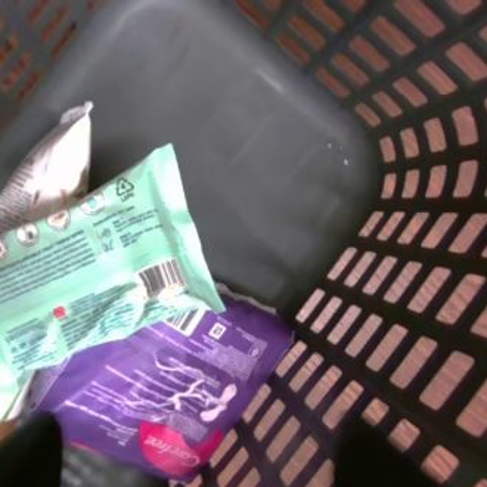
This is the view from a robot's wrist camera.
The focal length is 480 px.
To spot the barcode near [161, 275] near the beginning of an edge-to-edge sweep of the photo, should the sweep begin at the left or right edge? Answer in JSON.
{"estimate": "left"}
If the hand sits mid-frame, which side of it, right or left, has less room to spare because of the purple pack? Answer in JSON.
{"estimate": "left"}
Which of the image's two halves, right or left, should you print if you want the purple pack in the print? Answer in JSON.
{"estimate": "left"}
